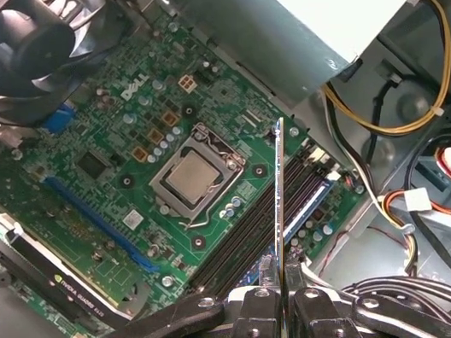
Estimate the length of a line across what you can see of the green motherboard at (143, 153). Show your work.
Real size ≈ 18.0 cm
Edge pixels: (57, 256), (221, 62)
Size in the image = √((221 - 57)² + (256 - 62)²) = 254 px
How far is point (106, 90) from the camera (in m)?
0.269
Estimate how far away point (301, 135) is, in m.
0.283
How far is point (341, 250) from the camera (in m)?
0.295
